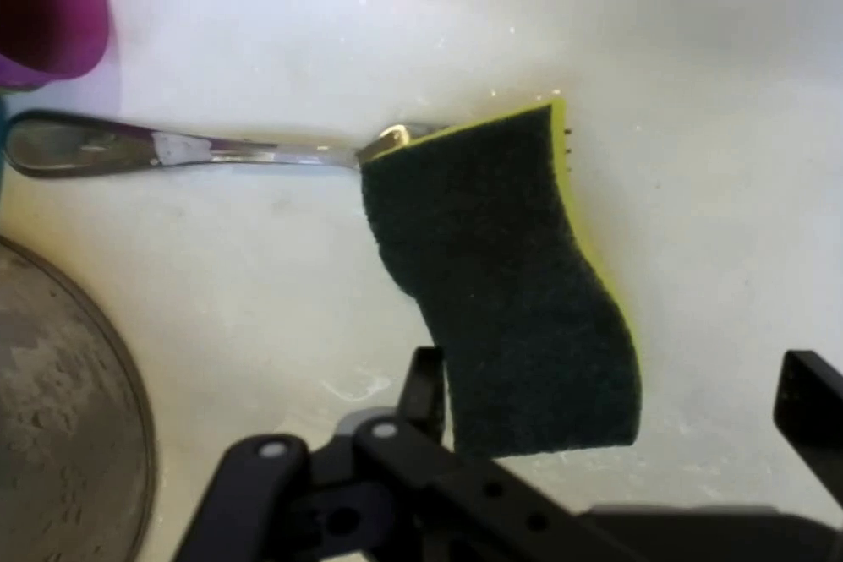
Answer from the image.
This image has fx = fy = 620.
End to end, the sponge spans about 12 cm.
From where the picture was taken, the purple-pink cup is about 21 cm away.
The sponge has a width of 6 cm.
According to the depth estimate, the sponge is 20 cm from the camera.
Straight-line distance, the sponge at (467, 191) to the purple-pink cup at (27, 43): 16 cm.
